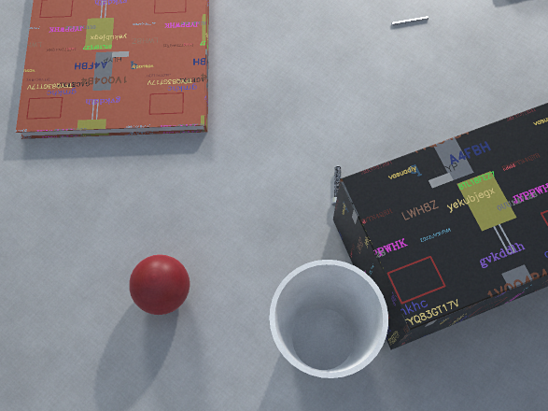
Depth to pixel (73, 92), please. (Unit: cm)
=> 49.3 cm
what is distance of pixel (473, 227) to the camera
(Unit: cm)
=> 37.8 cm
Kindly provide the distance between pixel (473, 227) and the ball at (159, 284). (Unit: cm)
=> 19.7 cm
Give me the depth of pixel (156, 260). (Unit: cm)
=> 41.8 cm
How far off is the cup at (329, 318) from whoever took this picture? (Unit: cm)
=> 43.2 cm
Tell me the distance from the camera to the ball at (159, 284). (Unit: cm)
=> 40.8 cm
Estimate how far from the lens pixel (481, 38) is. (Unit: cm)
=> 51.4 cm
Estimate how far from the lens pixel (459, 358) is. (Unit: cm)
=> 42.5 cm
